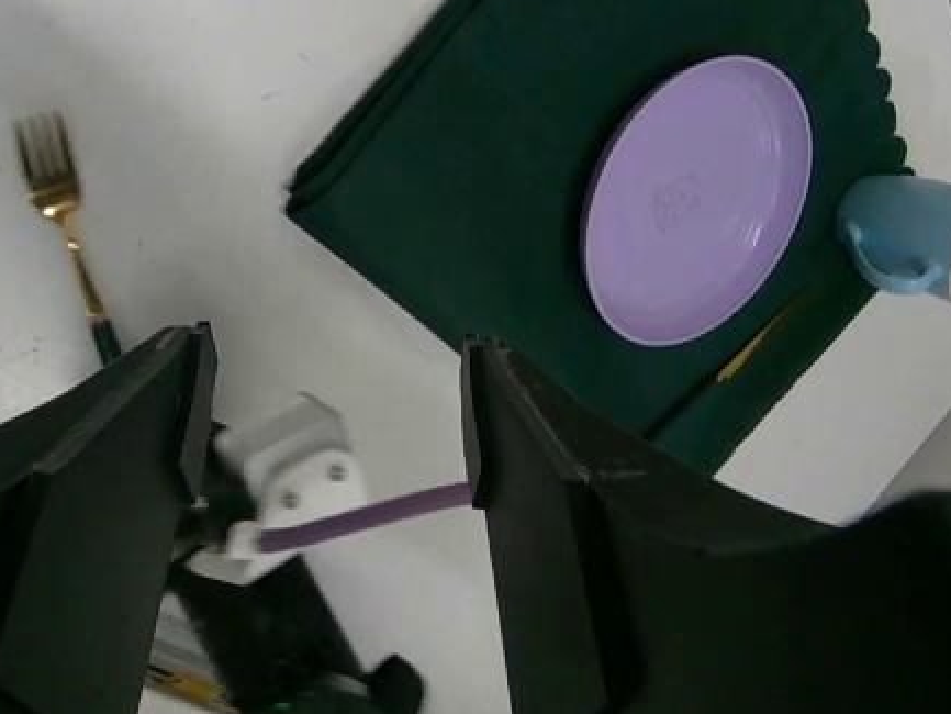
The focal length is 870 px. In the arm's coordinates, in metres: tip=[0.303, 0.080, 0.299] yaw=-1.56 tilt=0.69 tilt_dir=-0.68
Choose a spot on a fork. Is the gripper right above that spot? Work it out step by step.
Fork: pixel (42, 141)
Spot straight below the gripper: (57, 86)
Error right in the image ≈ -0.010 m
Error up in the image ≈ -0.025 m
Image right, in the arm's axes = (cos(yaw), sin(yaw)) = (cos(-1.56), sin(-1.56)) = (0.011, -1.000)
Image up, in the arm's axes = (-sin(yaw), cos(yaw)) = (1.000, 0.011)
Move = error right × image right + error up × image up = -0.010 × (0.011, -1.000) + (-0.025) × (1.000, 0.011) = (-0.025, 0.010) m
Goal = tip + move = (0.303, 0.080) + (-0.025, 0.010) = (0.278, 0.090) m
Length of the move = √((-0.025)² + 0.010²) = 0.027 m
Lined up (within 0.02 m)? 0.027 ≥ 0.02, so no
